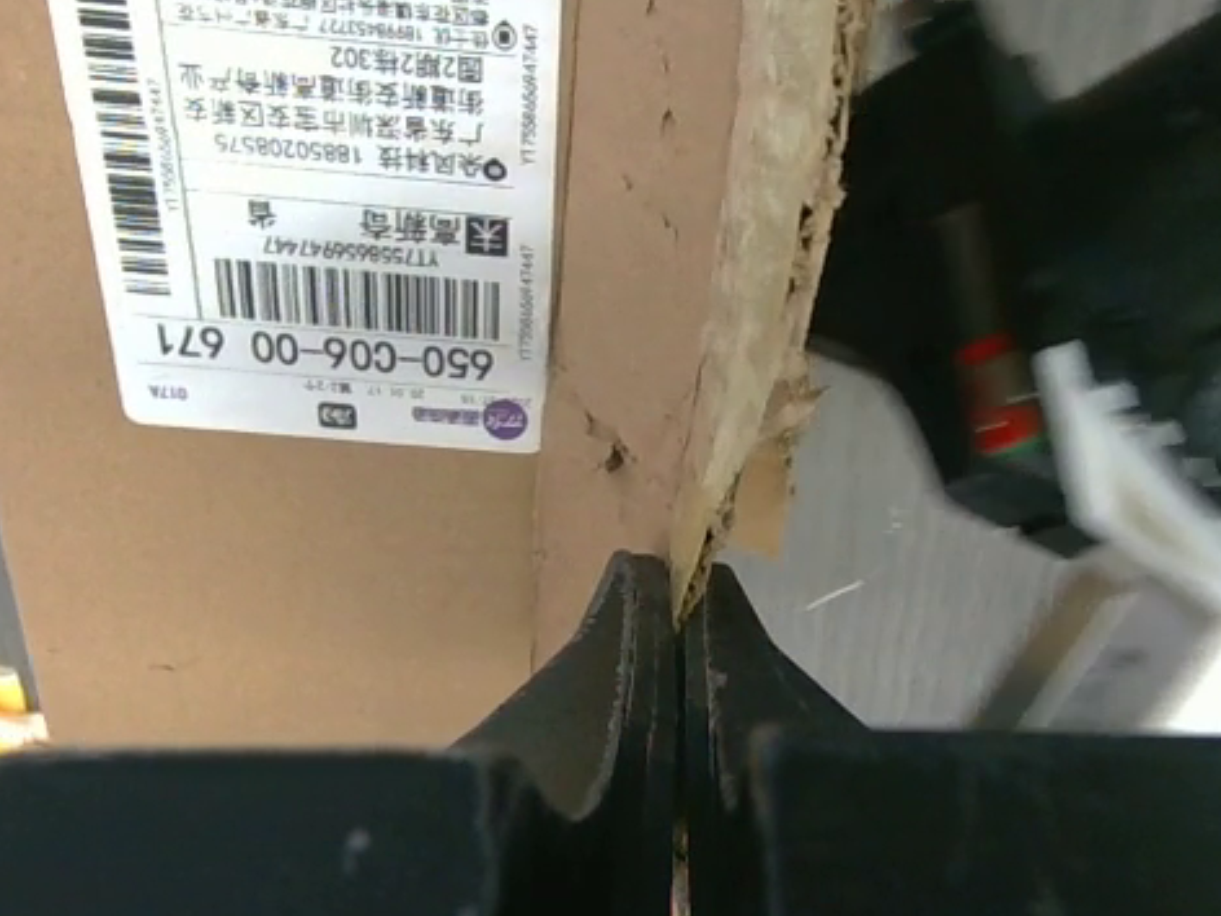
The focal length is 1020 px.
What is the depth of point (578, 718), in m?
0.09
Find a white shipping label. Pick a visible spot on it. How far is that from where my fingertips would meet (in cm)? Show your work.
Where the fingertips would meet: pixel (675, 578), depth ≈ 14.9 cm
White shipping label: pixel (309, 14), depth ≈ 12.1 cm
Ahead = object depth − fingertip depth = 12.1 − 14.9 = -2.8 cm
Right of the fingertips ≈ -4.4 cm
Down from the fingertips ≈ -7.1 cm
Distance = √(ahead² + right² + down²) = √((-2.8)² + (-4.4)² + (-7.1)²) = 8.8 cm
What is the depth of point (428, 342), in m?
0.14
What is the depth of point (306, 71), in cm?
12.4
